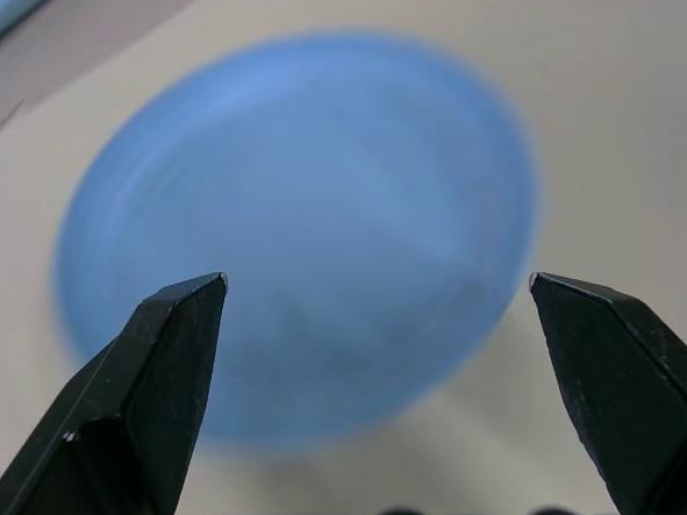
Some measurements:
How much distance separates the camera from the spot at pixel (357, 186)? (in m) 0.200 m
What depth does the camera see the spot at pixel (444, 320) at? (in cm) 15.5 cm
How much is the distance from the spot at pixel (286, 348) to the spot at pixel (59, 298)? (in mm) 112 mm
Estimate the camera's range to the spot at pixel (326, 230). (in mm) 193 mm
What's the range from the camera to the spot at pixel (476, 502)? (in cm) 12.2 cm
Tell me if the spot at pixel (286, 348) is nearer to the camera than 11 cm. no
